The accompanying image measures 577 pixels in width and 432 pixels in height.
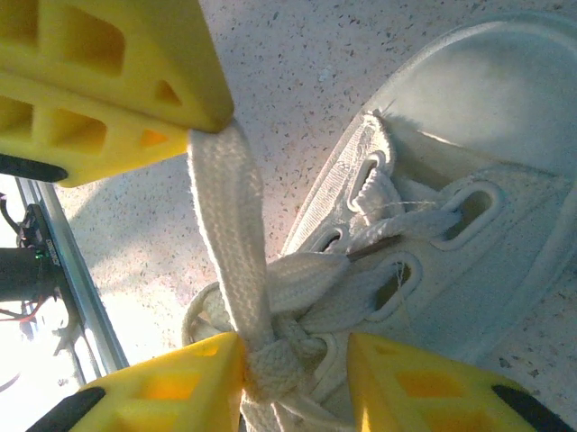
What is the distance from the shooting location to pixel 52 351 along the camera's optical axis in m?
0.387

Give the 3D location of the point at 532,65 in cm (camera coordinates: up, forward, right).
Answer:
(4.4, 10.0, 7.0)

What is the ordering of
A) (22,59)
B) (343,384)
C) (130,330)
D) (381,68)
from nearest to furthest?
(22,59)
(343,384)
(381,68)
(130,330)

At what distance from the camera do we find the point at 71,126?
0.077 m

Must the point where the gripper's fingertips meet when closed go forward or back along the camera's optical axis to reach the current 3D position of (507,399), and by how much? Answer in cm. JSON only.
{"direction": "back", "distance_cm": 3.4}

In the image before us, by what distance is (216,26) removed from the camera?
0.884ft

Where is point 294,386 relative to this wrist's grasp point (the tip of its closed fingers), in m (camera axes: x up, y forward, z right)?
(-0.010, 0.002, 0.000)

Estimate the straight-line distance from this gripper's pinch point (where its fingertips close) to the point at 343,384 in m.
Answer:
0.024

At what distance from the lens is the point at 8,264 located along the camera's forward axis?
1.214ft

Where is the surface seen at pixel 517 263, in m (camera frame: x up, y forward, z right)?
(-0.013, 0.103, 0.067)

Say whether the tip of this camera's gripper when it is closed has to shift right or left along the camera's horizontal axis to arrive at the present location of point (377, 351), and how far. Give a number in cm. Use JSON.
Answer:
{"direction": "right", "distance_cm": 1.8}

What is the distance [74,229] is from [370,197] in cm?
38.4

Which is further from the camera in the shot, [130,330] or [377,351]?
[130,330]

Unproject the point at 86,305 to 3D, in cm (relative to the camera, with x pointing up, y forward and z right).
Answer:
(-8.9, 36.0, -21.0)

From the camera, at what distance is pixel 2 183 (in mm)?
584

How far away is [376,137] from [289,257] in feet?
0.188

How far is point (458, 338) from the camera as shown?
110 millimetres

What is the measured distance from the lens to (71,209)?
0.403m

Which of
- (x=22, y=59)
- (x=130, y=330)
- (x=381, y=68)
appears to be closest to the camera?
(x=22, y=59)

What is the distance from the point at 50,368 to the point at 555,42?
51.6 centimetres

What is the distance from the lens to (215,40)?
269mm

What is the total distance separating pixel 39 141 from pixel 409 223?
96mm

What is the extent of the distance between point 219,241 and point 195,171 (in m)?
0.017

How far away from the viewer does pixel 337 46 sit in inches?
7.92

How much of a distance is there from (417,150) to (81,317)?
380 millimetres

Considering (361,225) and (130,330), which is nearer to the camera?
(361,225)

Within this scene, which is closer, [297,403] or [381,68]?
[297,403]
